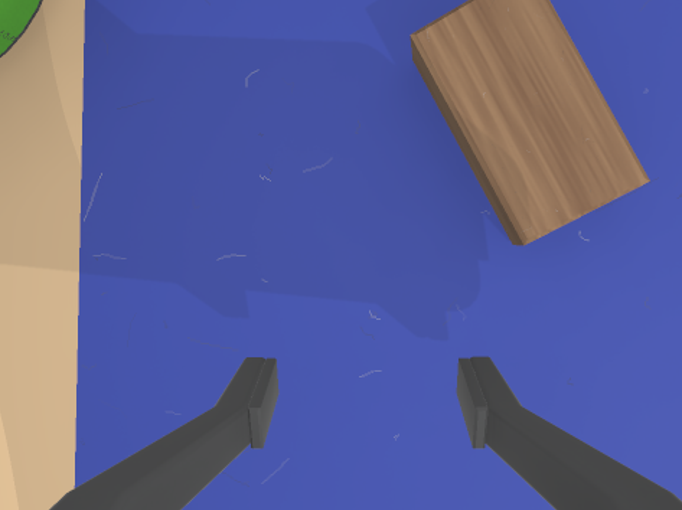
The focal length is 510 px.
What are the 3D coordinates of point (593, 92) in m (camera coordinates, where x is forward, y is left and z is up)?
(0.105, -0.053, 0.034)

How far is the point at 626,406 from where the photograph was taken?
4.83 inches

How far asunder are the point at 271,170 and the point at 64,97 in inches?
2.54

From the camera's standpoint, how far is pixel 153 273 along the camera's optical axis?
0.472 ft

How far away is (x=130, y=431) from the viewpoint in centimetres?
14.6

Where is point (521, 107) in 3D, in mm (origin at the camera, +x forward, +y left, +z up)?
(108, -39, 32)

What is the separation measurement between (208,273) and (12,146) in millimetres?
69

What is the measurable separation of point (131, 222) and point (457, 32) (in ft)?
0.323

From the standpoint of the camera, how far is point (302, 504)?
0.453 feet

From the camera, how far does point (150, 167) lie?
0.143 meters

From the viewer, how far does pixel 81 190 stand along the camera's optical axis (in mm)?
147

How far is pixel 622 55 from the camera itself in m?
0.121

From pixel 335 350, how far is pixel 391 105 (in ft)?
0.215

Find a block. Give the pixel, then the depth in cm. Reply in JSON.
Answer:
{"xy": [525, 108], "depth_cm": 10.8}

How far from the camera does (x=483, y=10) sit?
10.9 cm
